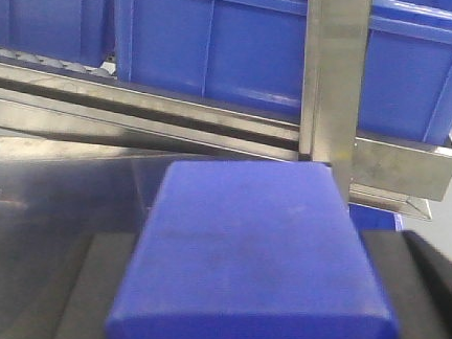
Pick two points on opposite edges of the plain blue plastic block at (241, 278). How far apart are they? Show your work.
Real span ≈ 3.9 cm
Edges: (125, 278), (376, 278)
Apparent span = 376 - 125 = 251 px
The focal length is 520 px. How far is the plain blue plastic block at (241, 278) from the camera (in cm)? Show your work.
Distance from the camera = focal length · real span / apparent span = 520 · 3.9 / 251 = 8.1 cm
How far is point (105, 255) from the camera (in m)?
0.098
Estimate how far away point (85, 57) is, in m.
0.748
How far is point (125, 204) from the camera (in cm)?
54.2
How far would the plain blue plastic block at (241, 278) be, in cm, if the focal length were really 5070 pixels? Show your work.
Distance from the camera = focal length · real span / apparent span = 5070 · 3.9 / 251 = 78.8 cm
